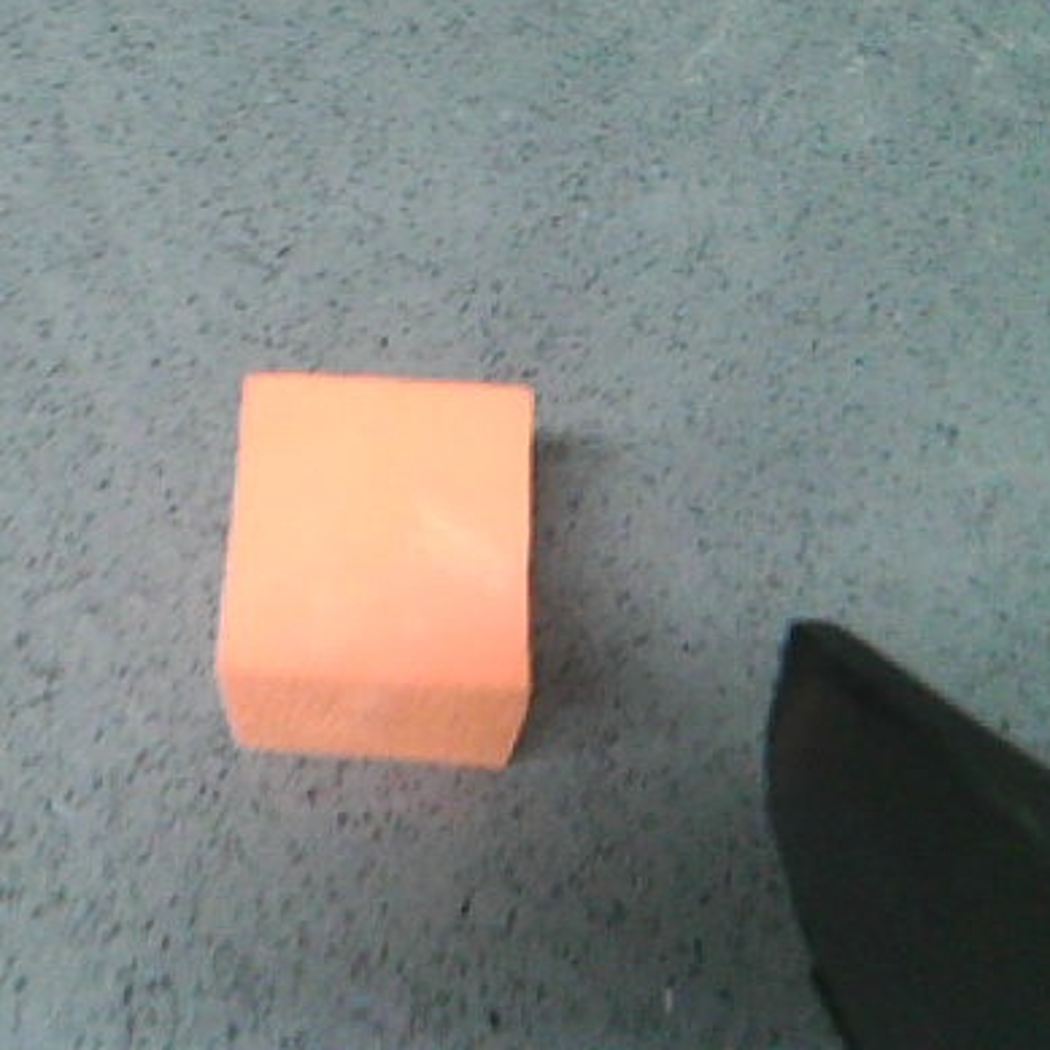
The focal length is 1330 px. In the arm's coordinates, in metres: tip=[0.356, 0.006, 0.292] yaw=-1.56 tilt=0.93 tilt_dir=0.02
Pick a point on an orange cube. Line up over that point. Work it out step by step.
Orange cube: pixel (379, 551)
Where the gripper would land: (391, 1013)
Offset right in the image ≈ 0.001 m
Offset up in the image ≈ 0.072 m
Image right, in the arm's axes = (cos(yaw), sin(yaw)) = (cos(-1.56), sin(-1.56)) = (0.011, -1.000)
Image up, in the arm's axes = (-sin(yaw), cos(yaw)) = (1.000, 0.011)
Move = offset right × image right + offset up × image up = 0.001 × (0.011, -1.000) + 0.072 × (1.000, 0.011) = (0.072, 0.000) m
Target = tip + move = (0.356, 0.006) + (0.072, 0.000) = (0.428, 0.006) m
Distance to move = √(0.072² + 0.000²) = 0.072 m
Already lined up (within 0.02 m)? 0.072 ≥ 0.02, so no
